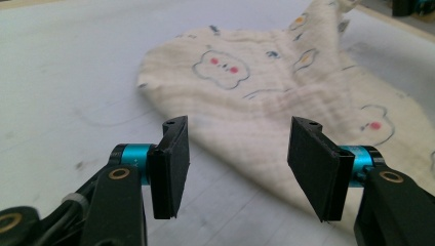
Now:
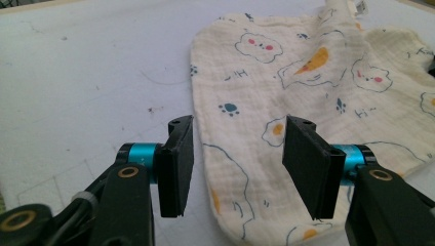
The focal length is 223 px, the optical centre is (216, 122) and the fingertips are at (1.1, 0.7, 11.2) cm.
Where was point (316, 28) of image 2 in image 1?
[288, 43]
